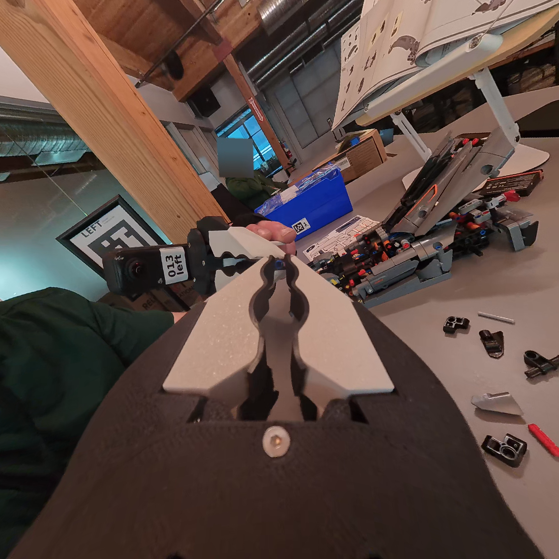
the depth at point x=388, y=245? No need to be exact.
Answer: 11 inches.
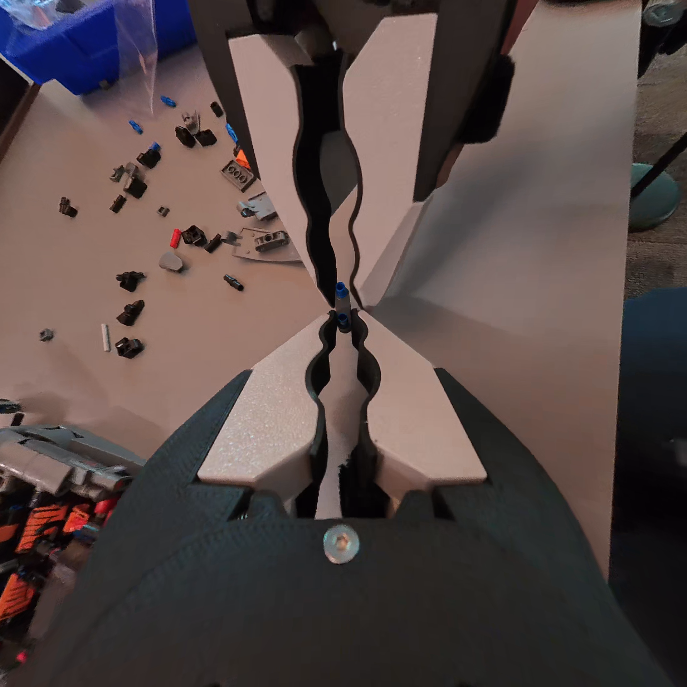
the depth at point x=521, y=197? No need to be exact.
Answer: 7 inches.
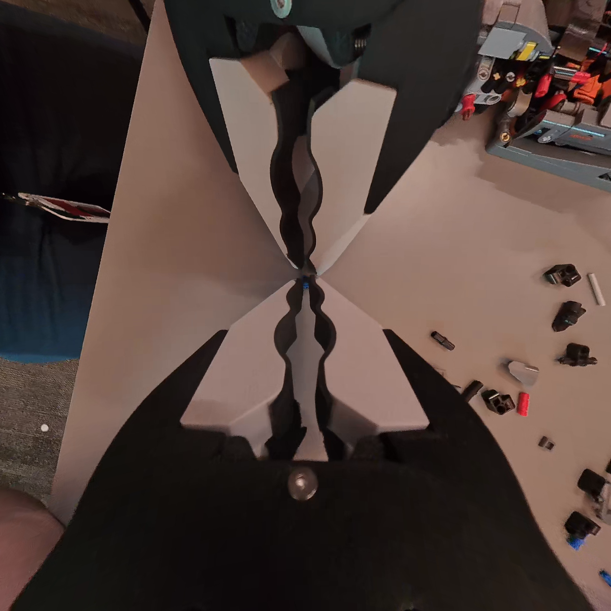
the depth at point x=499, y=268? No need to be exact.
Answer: 7 inches.
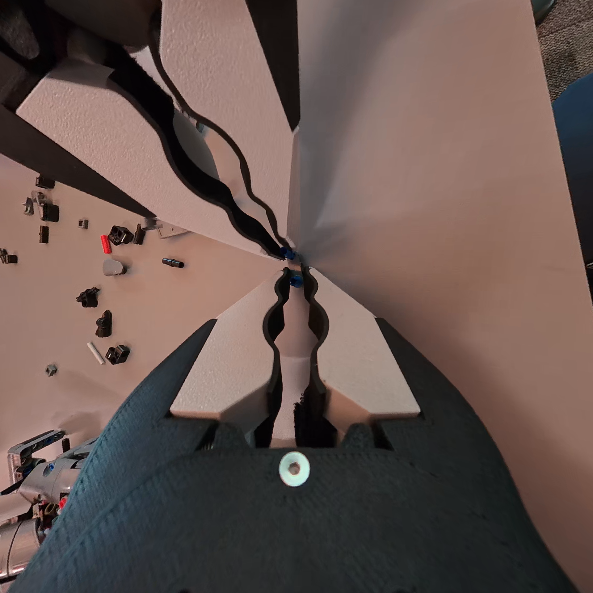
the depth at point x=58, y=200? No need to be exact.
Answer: 9 inches.
